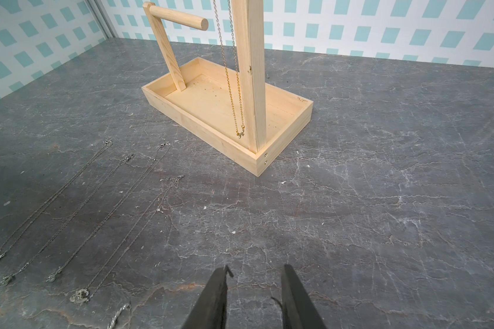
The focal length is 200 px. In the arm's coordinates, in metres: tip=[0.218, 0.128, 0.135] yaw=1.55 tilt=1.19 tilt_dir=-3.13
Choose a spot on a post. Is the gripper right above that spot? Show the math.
Post: pixel (249, 38)
Where the gripper would land: (264, 320)
Gap right in the picture ≈ -0.004 m
Gap up in the picture ≈ 0.180 m
Picture right, in the arm's axes = (cos(yaw), sin(yaw)) = (cos(1.55), sin(1.55)) = (0.021, 1.000)
Picture up, in the arm's axes = (-sin(yaw), cos(yaw)) = (-1.000, 0.021)
Move = gap right · picture right + gap up · picture up = -0.004 · (0.021, 1.000) + 0.180 · (-1.000, 0.021) = (-0.180, 0.000) m
Goal = tip + move = (0.218, 0.128) + (-0.180, 0.000) = (0.038, 0.128) m
Distance to move = √((-0.180)² + 0.000²) = 0.180 m
Lined up (within 0.02 m)? 0.180 ≥ 0.02, so no
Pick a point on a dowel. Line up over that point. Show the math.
Dowel: pixel (180, 17)
Where the gripper would land: (264, 320)
Gap right in the picture ≈ -0.115 m
Gap up in the picture ≈ 0.340 m
Picture right, in the arm's axes = (cos(yaw), sin(yaw)) = (cos(1.55), sin(1.55)) = (0.021, 1.000)
Picture up, in the arm's axes = (-sin(yaw), cos(yaw)) = (-1.000, 0.021)
Move = gap right · picture right + gap up · picture up = -0.115 · (0.021, 1.000) + 0.340 · (-1.000, 0.021) = (-0.342, -0.108) m
Goal = tip + move = (0.218, 0.128) + (-0.342, -0.108) = (-0.124, 0.020) m
Distance to move = √((-0.342)² + (-0.108)²) = 0.359 m
Lined up already (within 0.02 m)? 0.359 ≥ 0.02, so no
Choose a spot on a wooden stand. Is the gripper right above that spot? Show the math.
Wooden stand: pixel (188, 93)
Where the gripper would land: (264, 320)
Gap right in the picture ≈ -0.159 m
Gap up in the picture ≈ 0.386 m
Picture right, in the arm's axes = (cos(yaw), sin(yaw)) = (cos(1.55), sin(1.55)) = (0.021, 1.000)
Picture up, in the arm's axes = (-sin(yaw), cos(yaw)) = (-1.000, 0.021)
Move = gap right · picture right + gap up · picture up = -0.159 · (0.021, 1.000) + 0.386 · (-1.000, 0.021) = (-0.389, -0.151) m
Goal = tip + move = (0.218, 0.128) + (-0.389, -0.151) = (-0.171, -0.023) m
Distance to move = √((-0.389)² + (-0.151)²) = 0.417 m
Lined up (within 0.02 m)? 0.417 ≥ 0.02, so no
